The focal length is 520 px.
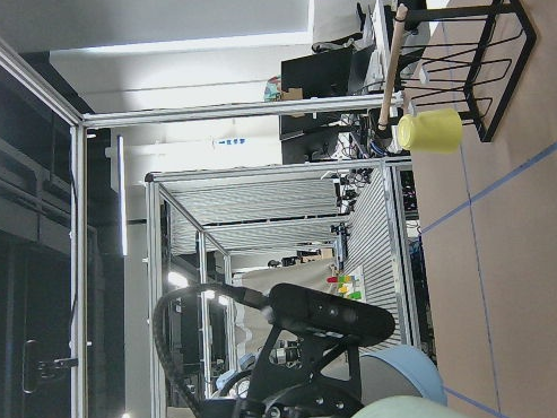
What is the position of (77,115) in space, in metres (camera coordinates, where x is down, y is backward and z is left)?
(-0.247, -1.410, 0.533)

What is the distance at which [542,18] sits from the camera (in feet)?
2.235

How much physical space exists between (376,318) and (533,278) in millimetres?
524

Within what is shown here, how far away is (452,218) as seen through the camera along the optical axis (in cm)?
112.9

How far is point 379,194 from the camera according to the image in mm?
2213

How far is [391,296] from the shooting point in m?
2.144

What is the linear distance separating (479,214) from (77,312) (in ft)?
3.257

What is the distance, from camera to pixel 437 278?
4.234 feet

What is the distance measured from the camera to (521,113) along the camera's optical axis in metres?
0.766

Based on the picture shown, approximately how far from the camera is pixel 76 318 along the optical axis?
52.51 inches

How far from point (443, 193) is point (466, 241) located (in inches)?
6.23

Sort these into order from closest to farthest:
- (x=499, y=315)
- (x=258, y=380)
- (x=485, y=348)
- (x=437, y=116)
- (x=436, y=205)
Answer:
(x=258, y=380) → (x=437, y=116) → (x=499, y=315) → (x=485, y=348) → (x=436, y=205)

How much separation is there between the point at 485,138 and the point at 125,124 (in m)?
0.982

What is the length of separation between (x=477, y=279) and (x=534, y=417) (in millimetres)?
281

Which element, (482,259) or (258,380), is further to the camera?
(482,259)

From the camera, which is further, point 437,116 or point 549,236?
point 437,116

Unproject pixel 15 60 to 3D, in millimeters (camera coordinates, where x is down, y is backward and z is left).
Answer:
(-314, -1124, 555)

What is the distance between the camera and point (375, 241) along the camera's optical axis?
2.381 meters

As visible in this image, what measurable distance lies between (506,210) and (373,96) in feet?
2.311

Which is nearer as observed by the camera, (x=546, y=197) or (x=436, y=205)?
(x=546, y=197)

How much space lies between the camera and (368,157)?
7.543 feet

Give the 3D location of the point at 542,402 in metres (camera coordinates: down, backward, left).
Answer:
(0.292, -0.770, -0.398)

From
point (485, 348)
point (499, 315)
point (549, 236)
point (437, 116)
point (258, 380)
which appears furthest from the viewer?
point (485, 348)
